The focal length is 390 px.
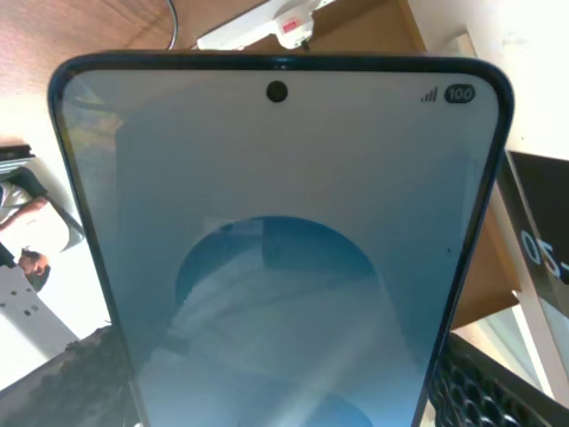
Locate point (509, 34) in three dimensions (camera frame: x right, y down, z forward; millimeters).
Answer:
(325, -258, 549)

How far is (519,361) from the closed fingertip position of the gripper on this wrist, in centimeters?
151.0

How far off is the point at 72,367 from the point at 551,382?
134.4 centimetres

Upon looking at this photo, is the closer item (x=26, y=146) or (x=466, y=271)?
(x=466, y=271)

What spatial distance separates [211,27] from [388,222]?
0.497 meters

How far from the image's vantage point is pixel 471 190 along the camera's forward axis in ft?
0.224

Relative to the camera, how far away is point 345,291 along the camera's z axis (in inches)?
3.10

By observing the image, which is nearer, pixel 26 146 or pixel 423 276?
pixel 423 276

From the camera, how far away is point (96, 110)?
0.211ft

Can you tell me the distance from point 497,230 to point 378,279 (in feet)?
3.381

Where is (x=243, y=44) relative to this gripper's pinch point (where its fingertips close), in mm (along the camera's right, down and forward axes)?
(-56, -269, 439)

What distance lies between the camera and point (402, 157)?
0.066 metres

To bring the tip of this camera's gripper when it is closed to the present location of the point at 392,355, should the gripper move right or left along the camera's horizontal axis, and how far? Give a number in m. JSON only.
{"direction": "right", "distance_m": 0.025}

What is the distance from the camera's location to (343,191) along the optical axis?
2.71 inches

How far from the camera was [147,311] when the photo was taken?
8.3 centimetres

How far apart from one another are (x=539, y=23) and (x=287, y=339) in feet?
1.868

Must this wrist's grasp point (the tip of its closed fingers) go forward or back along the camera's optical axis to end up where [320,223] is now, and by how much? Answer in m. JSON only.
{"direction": "back", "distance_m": 0.023}

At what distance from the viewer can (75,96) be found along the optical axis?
0.063 metres

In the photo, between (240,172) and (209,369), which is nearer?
(240,172)

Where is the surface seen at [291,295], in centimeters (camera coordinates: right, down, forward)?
(0.1, 1.7, 8.0)

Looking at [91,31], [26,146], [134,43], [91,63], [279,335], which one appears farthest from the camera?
[26,146]

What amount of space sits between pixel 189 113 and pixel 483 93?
0.048 metres

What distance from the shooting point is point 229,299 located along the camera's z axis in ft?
0.265

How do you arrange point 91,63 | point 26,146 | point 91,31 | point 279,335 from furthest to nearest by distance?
point 26,146 → point 91,31 → point 279,335 → point 91,63

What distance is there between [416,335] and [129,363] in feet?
0.218

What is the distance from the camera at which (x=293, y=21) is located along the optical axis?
491 mm

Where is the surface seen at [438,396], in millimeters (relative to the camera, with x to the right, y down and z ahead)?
(39, 47, 97)
